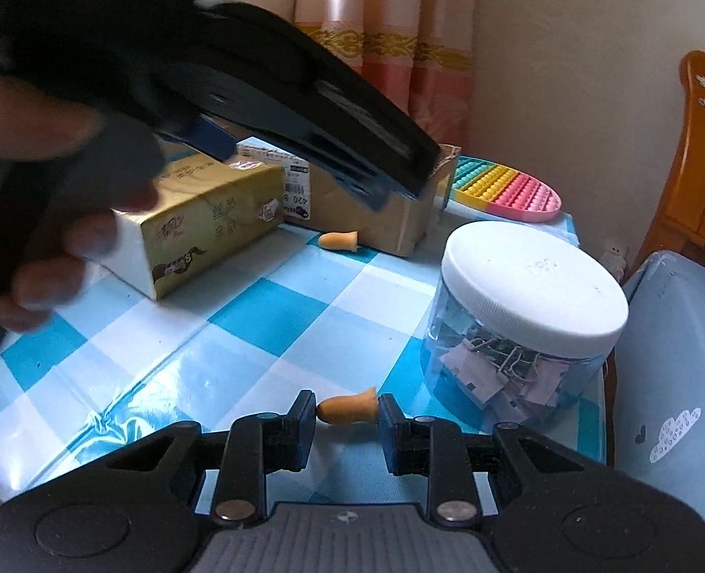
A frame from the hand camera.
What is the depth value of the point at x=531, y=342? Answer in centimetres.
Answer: about 13.4cm
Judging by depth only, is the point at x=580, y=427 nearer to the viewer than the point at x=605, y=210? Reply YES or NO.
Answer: YES
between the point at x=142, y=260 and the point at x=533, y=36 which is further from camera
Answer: the point at x=533, y=36
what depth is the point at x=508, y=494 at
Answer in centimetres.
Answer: about 6.6cm
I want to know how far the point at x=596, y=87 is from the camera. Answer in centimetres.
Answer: about 79.3cm
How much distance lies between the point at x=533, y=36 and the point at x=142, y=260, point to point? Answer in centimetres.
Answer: about 112.9cm
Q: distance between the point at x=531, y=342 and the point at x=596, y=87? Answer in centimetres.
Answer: about 108.8cm
